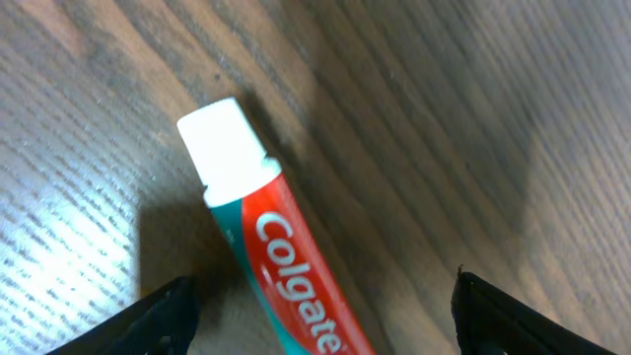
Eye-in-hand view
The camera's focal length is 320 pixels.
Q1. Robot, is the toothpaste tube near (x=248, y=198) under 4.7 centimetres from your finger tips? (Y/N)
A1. Y

